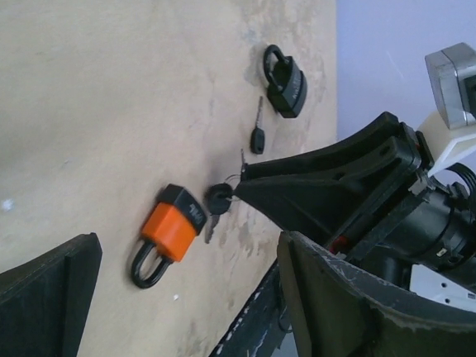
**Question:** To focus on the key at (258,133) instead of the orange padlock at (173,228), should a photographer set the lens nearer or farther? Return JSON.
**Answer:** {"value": "farther"}

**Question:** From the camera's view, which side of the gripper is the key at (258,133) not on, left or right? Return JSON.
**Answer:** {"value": "left"}

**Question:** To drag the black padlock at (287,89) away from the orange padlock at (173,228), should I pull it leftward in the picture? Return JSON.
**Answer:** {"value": "no"}

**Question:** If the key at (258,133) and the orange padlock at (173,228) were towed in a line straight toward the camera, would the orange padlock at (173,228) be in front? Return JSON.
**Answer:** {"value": "yes"}

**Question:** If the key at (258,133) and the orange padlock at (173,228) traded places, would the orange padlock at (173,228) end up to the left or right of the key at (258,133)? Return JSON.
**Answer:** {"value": "right"}

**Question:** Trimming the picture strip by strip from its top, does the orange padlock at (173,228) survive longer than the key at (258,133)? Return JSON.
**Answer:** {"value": "yes"}

